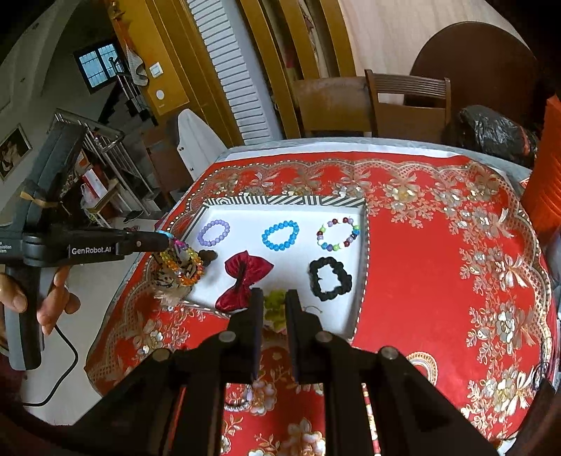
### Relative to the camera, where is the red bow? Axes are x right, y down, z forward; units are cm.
(-3.4, 4.5, 32.0)

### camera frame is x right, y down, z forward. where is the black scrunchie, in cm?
(10.1, 5.3, 27.4)

